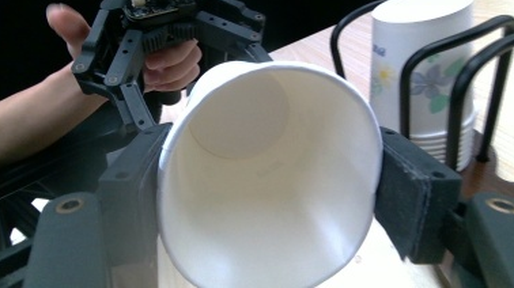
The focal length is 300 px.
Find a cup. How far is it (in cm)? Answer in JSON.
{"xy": [271, 155], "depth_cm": 14.1}
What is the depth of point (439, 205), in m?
0.067
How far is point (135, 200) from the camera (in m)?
0.065
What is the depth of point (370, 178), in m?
0.085
